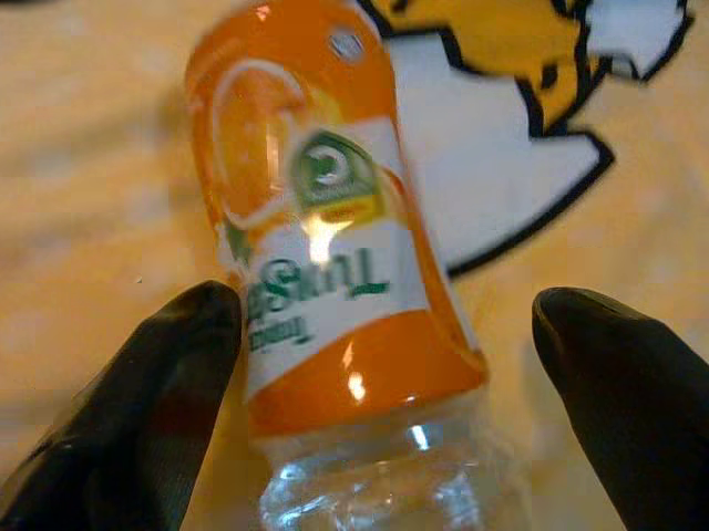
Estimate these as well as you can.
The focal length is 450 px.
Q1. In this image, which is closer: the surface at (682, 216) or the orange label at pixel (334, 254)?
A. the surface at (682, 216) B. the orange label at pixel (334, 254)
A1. B

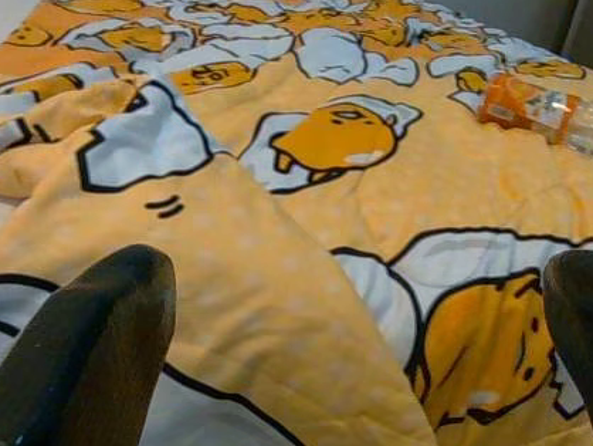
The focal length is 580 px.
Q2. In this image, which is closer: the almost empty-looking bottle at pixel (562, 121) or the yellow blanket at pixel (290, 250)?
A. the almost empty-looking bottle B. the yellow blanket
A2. B

